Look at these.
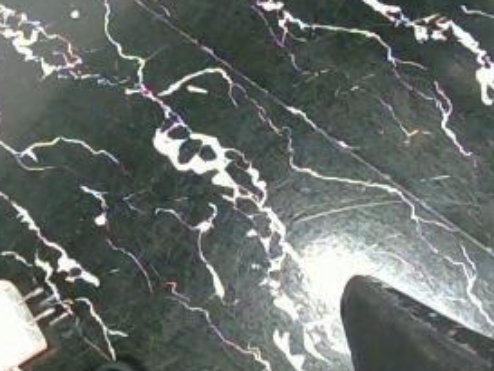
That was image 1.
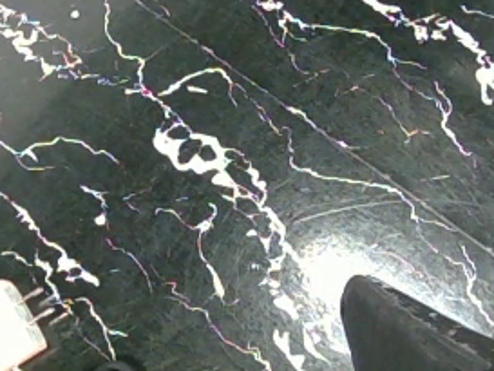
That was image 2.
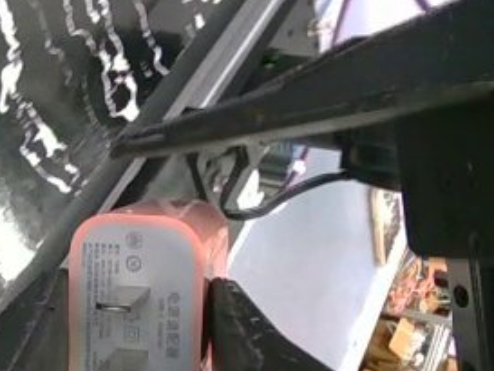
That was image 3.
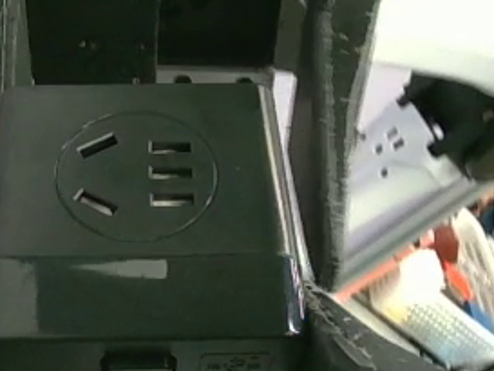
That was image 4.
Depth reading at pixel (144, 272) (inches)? Around 4.7 inches
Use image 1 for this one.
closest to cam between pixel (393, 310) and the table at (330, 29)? Pixel (393, 310)
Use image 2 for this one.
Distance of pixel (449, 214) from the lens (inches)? Around 15.0 inches
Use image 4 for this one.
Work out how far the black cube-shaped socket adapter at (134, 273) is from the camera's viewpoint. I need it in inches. Around 4.7 inches
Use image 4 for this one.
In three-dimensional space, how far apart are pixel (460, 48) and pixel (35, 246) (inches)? Around 13.7 inches
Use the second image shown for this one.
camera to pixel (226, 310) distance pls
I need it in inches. Around 14.7 inches
